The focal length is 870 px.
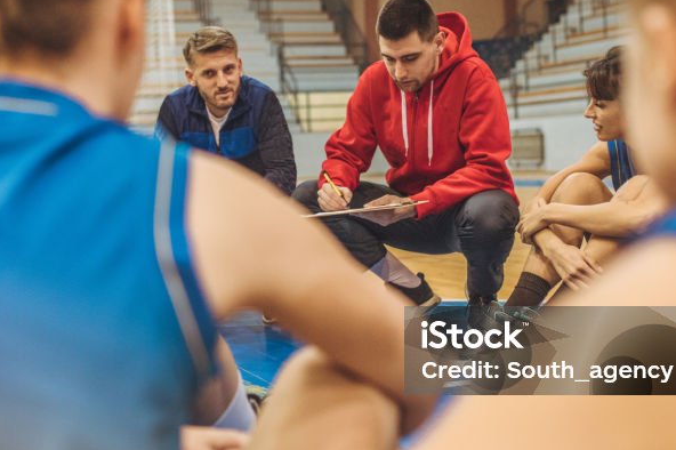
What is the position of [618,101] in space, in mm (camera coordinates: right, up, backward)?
(906, 402, -2875)

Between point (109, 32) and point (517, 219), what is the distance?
2548 millimetres

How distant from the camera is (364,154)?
3772 millimetres

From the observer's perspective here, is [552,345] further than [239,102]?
No

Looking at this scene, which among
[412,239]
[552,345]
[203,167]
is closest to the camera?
[203,167]

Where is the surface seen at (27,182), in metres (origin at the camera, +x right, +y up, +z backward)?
(-0.25, 0.03, -0.68)

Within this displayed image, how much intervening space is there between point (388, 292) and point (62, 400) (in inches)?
13.3

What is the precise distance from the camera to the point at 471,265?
3.24 metres

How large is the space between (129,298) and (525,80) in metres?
14.8

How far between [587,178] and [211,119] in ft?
5.98

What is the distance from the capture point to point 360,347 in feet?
2.71

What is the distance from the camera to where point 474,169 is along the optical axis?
323cm

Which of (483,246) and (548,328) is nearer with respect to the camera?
(548,328)

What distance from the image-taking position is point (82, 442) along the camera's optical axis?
0.64m

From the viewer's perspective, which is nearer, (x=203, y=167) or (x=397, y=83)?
(x=203, y=167)

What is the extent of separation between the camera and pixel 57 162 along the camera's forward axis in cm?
70

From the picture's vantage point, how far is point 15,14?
2.50 feet

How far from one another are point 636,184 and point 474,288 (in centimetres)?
75

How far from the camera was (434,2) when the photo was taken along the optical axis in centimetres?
1712

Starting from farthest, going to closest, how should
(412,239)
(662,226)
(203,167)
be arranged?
(412,239)
(203,167)
(662,226)

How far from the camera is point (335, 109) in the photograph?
13790 millimetres

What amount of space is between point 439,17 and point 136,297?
310 cm

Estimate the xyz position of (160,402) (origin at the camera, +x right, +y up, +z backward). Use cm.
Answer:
(-14, -14, -69)
